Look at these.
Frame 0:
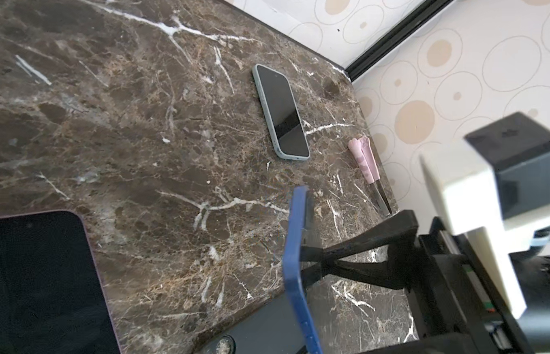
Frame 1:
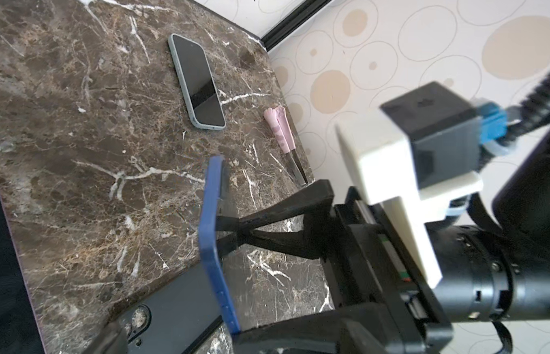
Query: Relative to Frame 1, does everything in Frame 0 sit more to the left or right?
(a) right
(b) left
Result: a
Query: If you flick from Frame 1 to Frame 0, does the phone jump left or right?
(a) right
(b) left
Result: a
